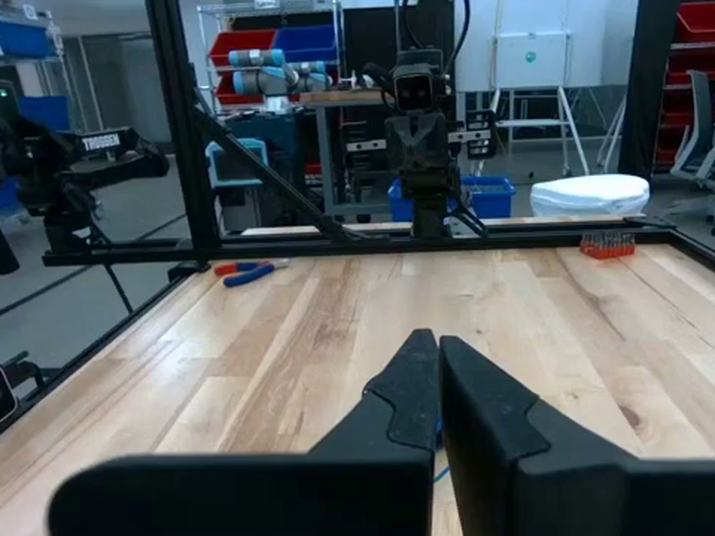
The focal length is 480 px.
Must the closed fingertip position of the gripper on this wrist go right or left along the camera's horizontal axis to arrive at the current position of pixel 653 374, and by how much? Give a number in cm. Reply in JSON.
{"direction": "right", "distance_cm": 23.6}

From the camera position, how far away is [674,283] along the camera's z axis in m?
0.562

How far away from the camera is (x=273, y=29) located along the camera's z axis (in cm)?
462.8

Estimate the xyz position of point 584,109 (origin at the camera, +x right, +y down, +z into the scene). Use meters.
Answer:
(2.396, -1.676, 4.907)

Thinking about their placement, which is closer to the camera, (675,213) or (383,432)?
(383,432)

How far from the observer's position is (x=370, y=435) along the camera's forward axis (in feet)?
0.202

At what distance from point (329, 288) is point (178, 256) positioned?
299mm

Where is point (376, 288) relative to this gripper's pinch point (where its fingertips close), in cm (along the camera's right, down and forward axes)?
(0.7, 0.7, 52.2)

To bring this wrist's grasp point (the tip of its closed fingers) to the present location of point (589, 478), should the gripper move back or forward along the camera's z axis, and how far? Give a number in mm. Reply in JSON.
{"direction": "back", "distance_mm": 66}

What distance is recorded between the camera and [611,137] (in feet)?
15.601

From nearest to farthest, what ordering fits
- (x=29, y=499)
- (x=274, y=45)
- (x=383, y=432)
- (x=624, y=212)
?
(x=383, y=432) → (x=29, y=499) → (x=624, y=212) → (x=274, y=45)

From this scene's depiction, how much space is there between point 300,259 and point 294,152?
1.872m

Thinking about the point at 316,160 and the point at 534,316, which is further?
the point at 316,160

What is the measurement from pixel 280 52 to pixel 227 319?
7.585 ft

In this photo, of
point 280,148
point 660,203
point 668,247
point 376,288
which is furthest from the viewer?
point 660,203

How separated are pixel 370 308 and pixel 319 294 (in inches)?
3.40

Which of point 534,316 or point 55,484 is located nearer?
point 55,484

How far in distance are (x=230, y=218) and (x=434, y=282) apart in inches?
92.97

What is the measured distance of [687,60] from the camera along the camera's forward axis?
3.927 m

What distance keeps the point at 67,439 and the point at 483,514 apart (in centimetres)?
41.3

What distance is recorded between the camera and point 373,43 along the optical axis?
4208 mm

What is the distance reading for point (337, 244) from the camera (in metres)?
0.770

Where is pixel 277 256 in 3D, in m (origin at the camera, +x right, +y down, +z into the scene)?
(-0.125, -0.018, 0.778)

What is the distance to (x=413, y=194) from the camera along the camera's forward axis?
2.405ft

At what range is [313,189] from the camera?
8.956 feet

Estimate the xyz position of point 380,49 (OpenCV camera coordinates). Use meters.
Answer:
(0.206, -1.906, 4.200)

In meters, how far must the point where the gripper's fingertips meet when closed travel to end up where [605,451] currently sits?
0.053
